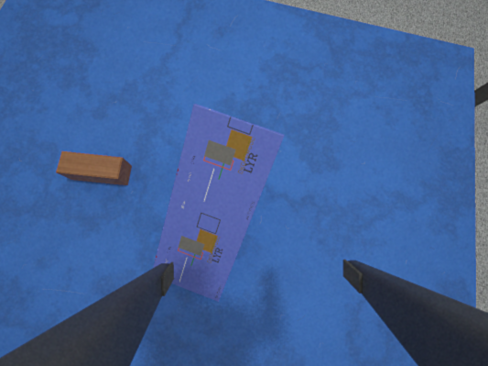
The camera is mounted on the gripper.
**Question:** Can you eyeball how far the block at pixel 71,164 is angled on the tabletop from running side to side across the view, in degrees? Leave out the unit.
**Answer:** 5

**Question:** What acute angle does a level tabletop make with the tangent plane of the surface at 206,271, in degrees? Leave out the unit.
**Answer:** 37

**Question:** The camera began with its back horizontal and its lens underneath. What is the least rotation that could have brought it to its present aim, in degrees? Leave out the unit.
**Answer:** 15

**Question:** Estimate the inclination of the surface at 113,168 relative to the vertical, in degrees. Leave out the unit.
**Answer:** 89

